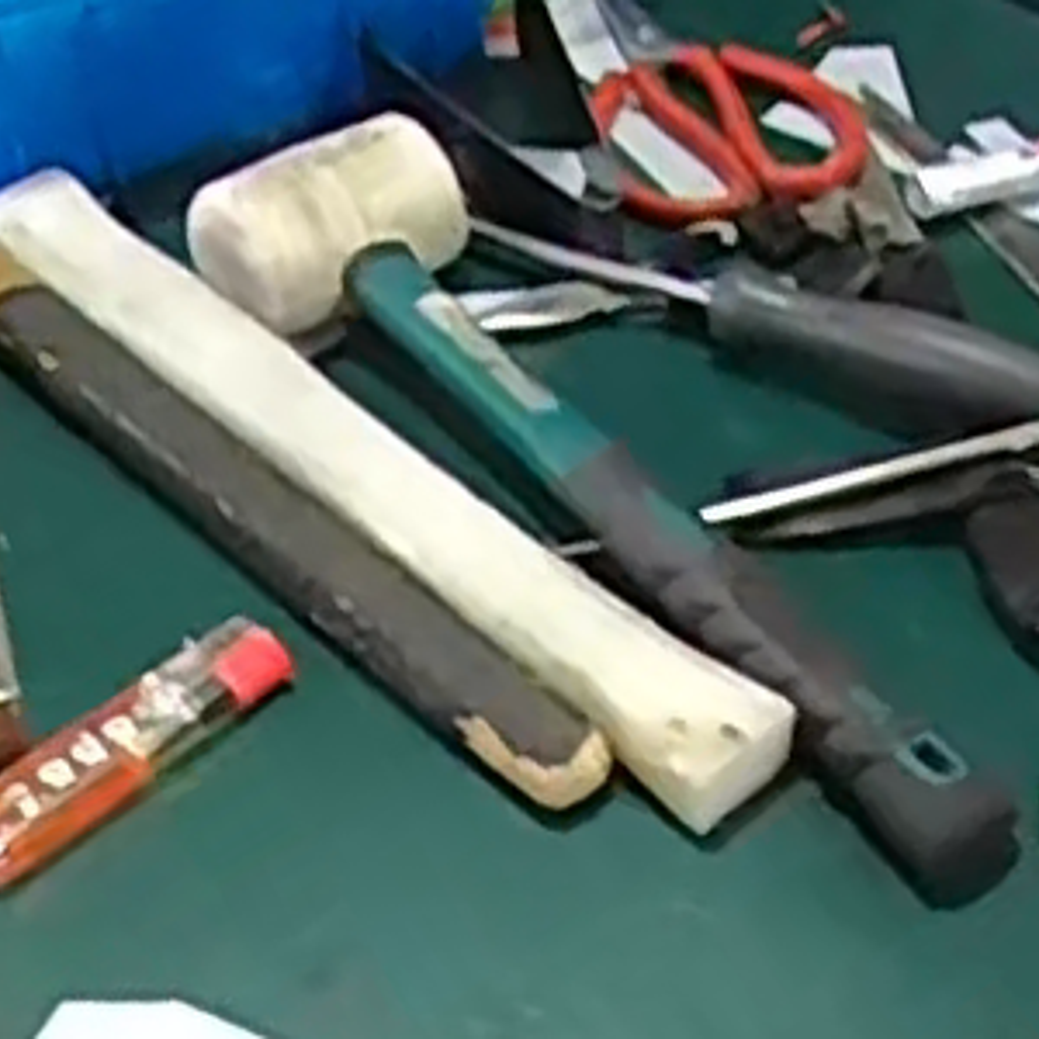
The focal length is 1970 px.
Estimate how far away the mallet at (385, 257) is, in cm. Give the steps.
Endpoints: (228, 172), (1018, 848)
Actual size ≈ 26.0 cm
Apparent size = √((1018 - 228)² + (848 - 172)²) = 1040 px
Distance = focal length · actual size / apparent size = 1970 · 26.0 / 1040 = 49.2 cm
